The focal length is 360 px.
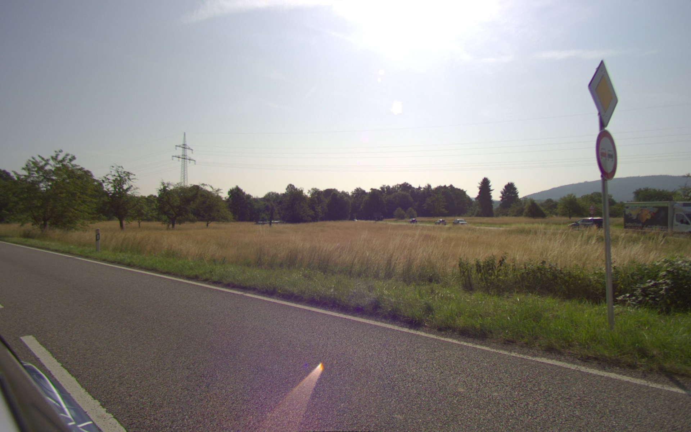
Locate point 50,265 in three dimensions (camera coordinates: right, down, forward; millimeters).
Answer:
(-8742, 1501, 10849)

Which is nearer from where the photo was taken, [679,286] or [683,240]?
[679,286]

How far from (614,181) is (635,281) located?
2687 mm

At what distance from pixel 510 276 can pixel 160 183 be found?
51248mm

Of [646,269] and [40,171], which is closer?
[646,269]

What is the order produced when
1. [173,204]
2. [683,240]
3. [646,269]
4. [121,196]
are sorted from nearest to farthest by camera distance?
[646,269] < [683,240] < [121,196] < [173,204]

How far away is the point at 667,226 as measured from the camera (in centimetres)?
2823

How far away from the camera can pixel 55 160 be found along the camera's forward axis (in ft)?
92.1

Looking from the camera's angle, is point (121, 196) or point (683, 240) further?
point (121, 196)

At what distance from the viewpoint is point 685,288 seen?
17.5 ft

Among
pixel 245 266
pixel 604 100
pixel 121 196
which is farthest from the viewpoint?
pixel 121 196

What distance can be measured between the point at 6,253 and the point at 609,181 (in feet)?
63.3

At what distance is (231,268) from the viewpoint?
9.12 metres

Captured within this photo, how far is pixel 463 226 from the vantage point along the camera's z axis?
5689 centimetres

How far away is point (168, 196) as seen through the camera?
5112 cm

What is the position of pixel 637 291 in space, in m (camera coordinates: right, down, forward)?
(4.76, 1.20, 5.75)

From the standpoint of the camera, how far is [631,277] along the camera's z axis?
19.3 feet

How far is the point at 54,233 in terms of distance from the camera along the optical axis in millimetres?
23247

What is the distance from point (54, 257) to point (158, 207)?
42.4m

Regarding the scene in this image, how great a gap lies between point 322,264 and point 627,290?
6.16m

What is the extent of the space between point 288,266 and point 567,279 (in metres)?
6.13

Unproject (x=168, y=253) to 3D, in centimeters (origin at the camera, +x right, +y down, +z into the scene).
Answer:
(-621, 138, 1296)

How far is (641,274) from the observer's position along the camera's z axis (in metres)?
5.89
